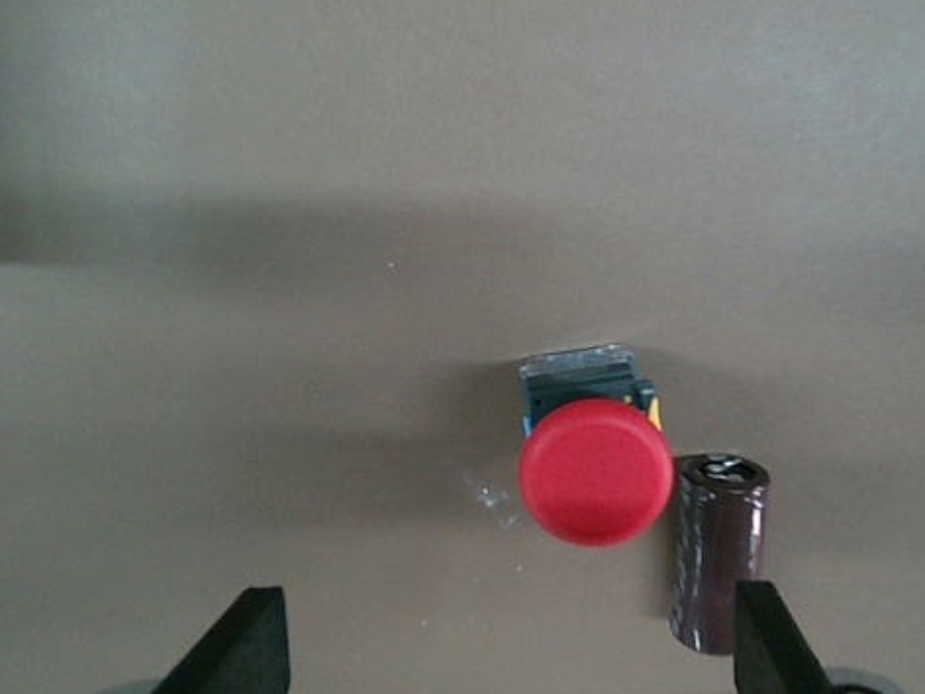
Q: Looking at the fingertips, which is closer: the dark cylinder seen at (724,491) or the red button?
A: red button
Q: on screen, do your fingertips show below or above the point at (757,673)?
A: above
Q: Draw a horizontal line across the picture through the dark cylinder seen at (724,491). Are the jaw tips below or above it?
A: below
